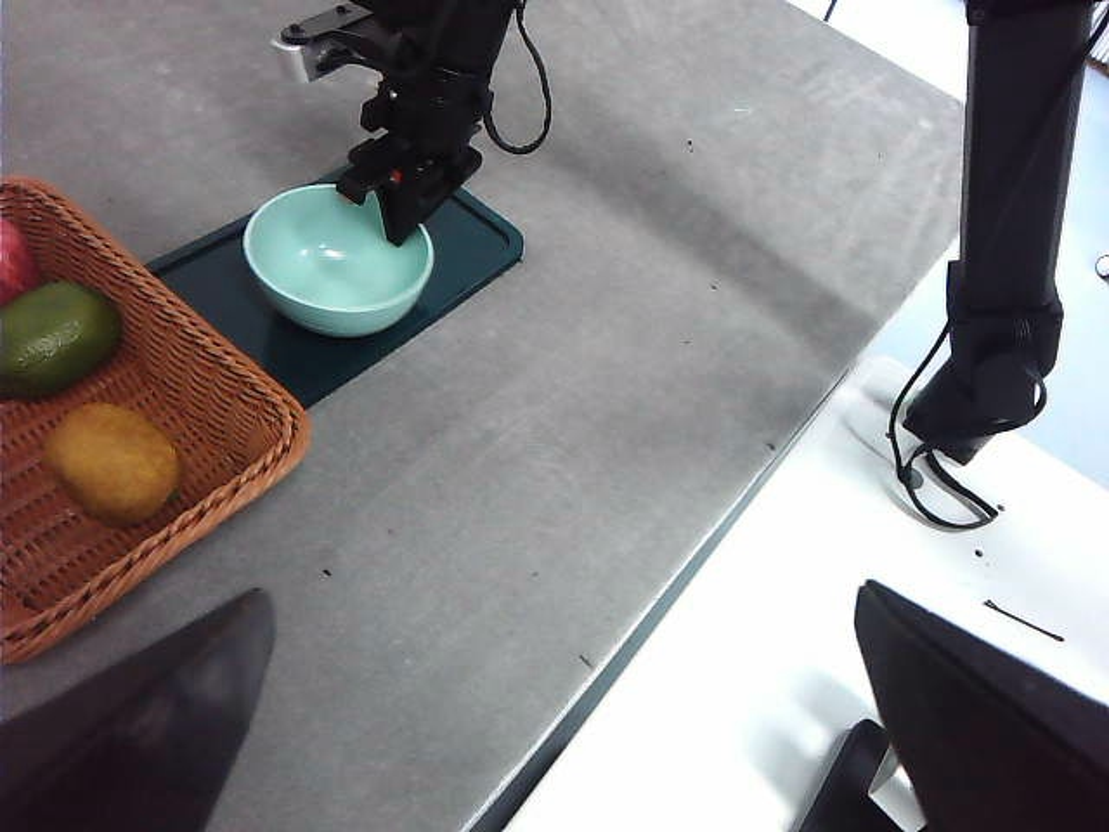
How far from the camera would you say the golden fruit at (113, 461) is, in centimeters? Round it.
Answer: 42
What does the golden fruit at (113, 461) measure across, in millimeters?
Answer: 69
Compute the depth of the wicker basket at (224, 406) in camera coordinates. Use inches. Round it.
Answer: 18
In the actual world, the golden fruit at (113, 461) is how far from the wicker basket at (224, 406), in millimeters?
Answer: 70
